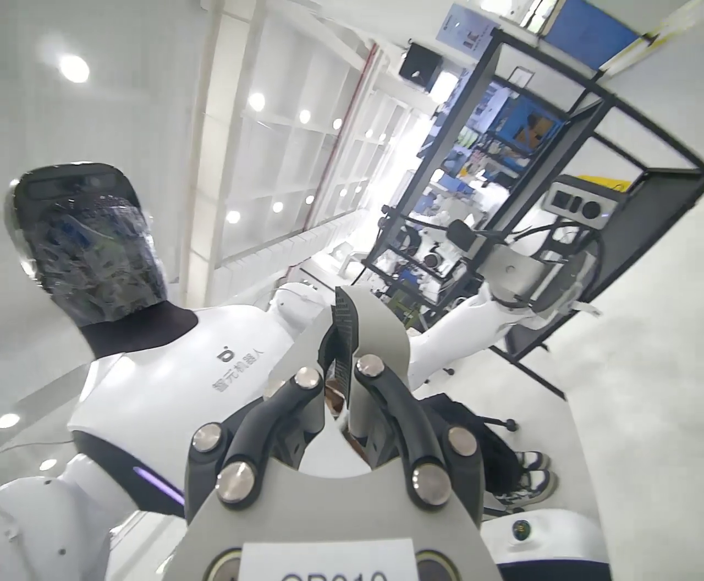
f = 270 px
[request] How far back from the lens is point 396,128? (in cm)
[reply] 478.7 centimetres
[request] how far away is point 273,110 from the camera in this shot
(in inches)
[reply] 123.4 inches
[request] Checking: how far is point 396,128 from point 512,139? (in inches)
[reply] 111.8 inches
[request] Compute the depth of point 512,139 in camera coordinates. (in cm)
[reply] 243.7 centimetres
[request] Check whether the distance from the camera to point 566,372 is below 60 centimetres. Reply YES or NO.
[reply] YES
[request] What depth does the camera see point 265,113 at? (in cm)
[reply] 302.8 centimetres
